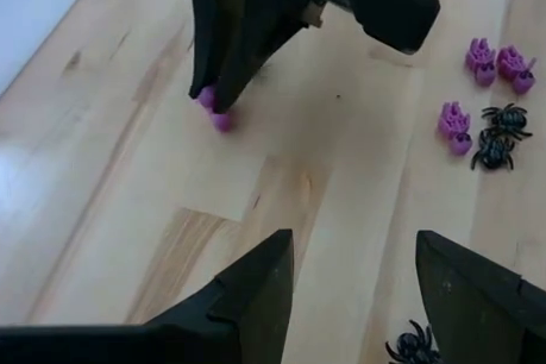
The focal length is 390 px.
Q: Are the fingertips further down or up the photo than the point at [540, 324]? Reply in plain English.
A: The fingertips are further up in the photo.
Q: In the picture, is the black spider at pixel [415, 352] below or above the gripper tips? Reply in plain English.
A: The black spider at pixel [415, 352] appears below the gripper tips in the picture.
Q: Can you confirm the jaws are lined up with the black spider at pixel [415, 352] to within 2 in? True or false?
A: False
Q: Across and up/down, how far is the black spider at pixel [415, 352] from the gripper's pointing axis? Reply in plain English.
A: To line the gripper up with the black spider at pixel [415, 352] in its own frame, it should move 0.039 m to the right and 0.097 m down.
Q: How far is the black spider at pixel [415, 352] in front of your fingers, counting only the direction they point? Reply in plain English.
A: Depth-wise, along the approach, the black spider at pixel [415, 352] lies in front of the fingers by 0.060 m.
